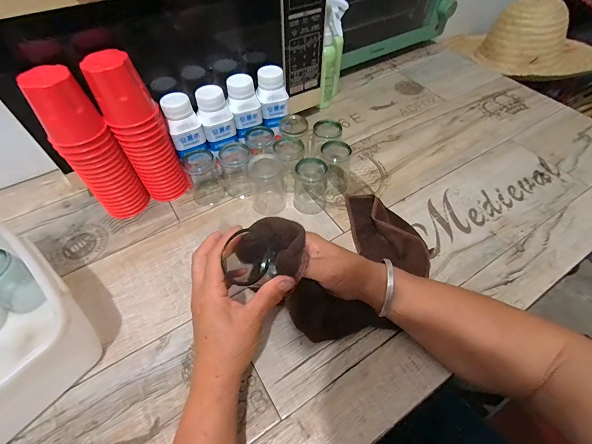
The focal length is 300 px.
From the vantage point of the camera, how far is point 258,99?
0.471 m

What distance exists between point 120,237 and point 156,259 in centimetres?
7.3

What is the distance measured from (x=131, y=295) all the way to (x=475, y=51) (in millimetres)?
1056

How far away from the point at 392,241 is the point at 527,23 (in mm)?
769

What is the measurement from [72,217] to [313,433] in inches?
18.02

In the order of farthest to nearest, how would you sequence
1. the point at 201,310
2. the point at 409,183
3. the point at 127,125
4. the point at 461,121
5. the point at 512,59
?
the point at 512,59, the point at 461,121, the point at 409,183, the point at 127,125, the point at 201,310

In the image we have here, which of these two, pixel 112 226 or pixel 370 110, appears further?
pixel 370 110

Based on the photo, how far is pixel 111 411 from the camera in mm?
313

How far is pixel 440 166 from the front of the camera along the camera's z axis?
53.4 centimetres

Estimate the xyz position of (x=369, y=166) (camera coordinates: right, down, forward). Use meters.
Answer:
(0.130, -0.097, 0.529)

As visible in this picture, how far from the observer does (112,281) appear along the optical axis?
0.399 m

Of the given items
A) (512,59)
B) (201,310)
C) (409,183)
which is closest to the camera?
(201,310)

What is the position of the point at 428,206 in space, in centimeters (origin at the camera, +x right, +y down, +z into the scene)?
(21.0, -2.4, 47.8)

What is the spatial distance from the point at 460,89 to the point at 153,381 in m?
0.795

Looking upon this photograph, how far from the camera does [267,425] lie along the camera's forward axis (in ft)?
1.009

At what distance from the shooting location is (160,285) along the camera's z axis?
397 millimetres

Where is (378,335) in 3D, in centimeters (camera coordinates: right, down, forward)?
(9.9, 13.6, 35.9)

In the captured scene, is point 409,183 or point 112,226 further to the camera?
point 409,183

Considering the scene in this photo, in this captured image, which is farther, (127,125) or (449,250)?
(449,250)

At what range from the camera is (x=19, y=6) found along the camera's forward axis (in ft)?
0.966

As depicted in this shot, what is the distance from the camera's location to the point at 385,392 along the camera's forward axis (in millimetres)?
323

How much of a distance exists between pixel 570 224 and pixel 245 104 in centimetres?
53.0

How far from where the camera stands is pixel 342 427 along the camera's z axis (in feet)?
1.000
